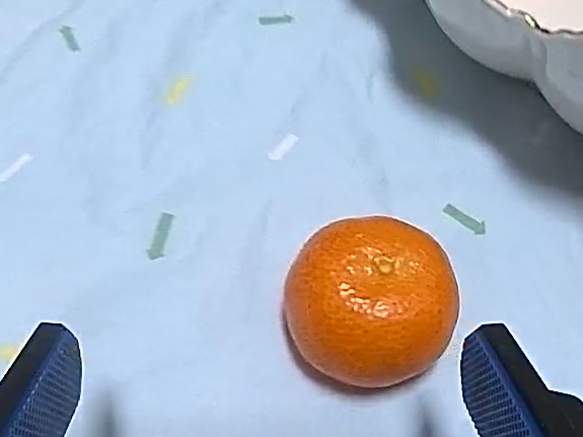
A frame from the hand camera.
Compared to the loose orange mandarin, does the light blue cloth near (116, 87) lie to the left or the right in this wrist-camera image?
Left.
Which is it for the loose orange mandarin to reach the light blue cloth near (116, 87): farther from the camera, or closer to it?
Farther.
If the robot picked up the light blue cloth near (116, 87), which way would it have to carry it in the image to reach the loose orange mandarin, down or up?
Down.
